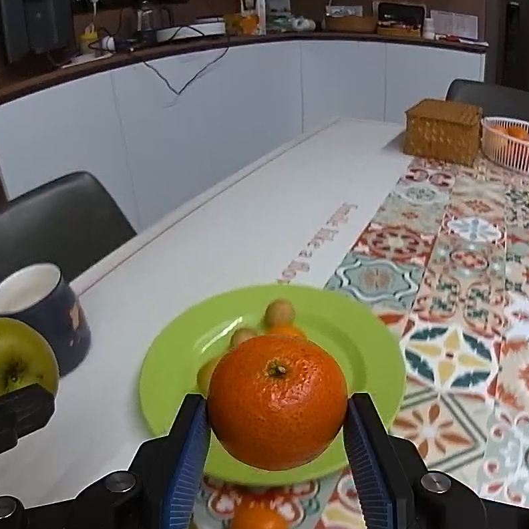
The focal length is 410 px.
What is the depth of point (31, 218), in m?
0.493
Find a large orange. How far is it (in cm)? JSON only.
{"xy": [279, 393], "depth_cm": 10.8}
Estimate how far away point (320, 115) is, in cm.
195.3
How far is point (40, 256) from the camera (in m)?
0.495
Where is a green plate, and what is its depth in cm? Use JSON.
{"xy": [335, 320], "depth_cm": 38.4}
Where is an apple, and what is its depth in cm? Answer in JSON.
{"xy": [1, 357], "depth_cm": 13.1}
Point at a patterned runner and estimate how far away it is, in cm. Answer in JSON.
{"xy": [457, 260], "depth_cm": 48.5}
